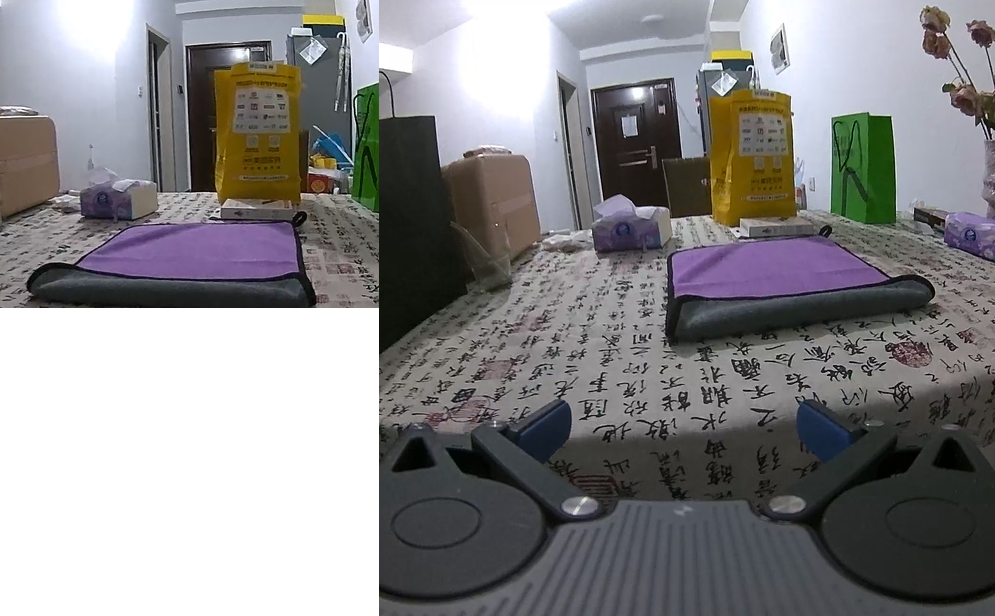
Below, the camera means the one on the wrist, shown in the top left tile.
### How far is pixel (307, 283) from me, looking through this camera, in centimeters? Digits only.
32.2

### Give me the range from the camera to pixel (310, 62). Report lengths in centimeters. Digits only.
327.2

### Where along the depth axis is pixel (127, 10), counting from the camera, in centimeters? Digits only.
353.7

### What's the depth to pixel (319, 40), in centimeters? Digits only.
322.4

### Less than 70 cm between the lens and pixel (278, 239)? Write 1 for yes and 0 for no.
1

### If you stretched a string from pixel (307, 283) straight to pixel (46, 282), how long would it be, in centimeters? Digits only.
27.3

